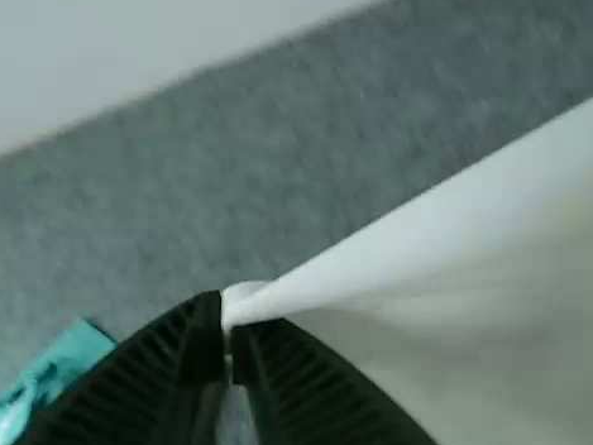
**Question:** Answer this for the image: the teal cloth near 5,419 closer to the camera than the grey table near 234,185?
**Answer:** Yes

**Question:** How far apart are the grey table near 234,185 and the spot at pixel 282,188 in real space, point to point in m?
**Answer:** 0.045 m

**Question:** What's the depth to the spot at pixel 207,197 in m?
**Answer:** 0.475 m

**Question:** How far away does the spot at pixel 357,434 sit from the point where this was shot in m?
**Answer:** 0.089 m

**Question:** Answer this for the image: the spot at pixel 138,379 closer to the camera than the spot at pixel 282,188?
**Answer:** Yes

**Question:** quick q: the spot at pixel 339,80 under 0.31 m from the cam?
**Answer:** No

